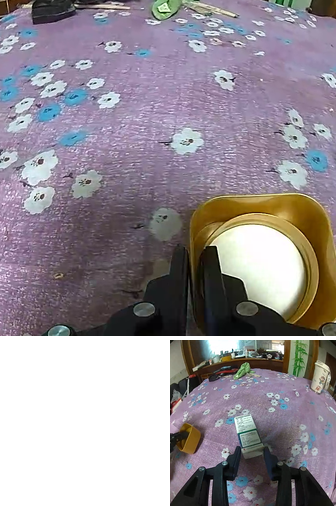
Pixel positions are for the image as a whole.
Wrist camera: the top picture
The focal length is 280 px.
How far is the yellow plastic cup @ (268, 257) from where the picture was taken? In millimeters, please. -> 118 millimetres.
How far is the purple flowered tablecloth @ (107, 136) from where the picture was taken? In millimeters, please. -> 190 millimetres.
How far is the spot at pixel (130, 21) from where the picture was taken? In millimeters, please. -> 342 millimetres.
